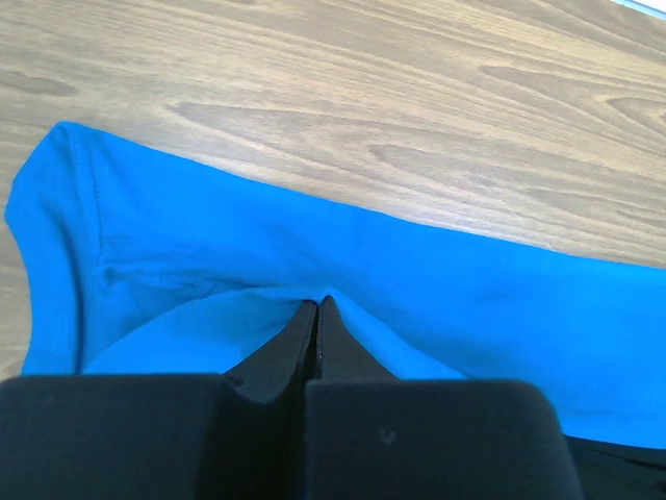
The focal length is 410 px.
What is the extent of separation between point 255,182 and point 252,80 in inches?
2.39

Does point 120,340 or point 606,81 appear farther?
point 606,81

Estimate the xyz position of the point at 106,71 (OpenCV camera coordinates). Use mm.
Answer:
(-130, -104, 228)

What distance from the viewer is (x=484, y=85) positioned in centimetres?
26.6

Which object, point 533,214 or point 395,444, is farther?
point 533,214

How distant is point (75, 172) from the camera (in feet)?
0.73

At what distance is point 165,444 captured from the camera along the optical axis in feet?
0.10

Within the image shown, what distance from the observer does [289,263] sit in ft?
0.82

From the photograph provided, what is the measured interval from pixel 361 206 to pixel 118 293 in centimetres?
15.3

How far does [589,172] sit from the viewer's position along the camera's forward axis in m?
0.28

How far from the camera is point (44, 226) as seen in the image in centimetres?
22.3

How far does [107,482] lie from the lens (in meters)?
0.03

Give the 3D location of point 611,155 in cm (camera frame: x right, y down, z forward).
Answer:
(19.6, -7.1, 28.6)

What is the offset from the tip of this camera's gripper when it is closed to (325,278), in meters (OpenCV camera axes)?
(-0.001, -0.002, 0.106)

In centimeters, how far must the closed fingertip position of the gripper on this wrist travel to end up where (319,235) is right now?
10.7

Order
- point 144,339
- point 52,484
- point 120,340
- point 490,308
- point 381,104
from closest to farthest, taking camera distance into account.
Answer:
1. point 52,484
2. point 144,339
3. point 120,340
4. point 381,104
5. point 490,308

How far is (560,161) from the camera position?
280mm

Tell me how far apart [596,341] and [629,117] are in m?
0.16

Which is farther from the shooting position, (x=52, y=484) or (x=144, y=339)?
(x=144, y=339)

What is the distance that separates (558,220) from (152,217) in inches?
10.48

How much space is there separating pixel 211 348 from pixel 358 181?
13.2 centimetres

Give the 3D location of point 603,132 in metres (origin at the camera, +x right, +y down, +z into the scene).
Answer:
(0.188, -0.087, 0.284)

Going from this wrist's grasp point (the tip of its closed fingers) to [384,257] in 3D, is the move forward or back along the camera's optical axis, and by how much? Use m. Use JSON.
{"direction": "forward", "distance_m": 0.112}

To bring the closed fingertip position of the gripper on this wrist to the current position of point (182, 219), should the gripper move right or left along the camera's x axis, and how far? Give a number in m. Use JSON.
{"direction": "left", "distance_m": 0.084}

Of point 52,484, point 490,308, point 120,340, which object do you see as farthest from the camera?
point 490,308

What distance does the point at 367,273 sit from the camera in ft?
0.85

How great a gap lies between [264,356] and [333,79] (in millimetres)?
207
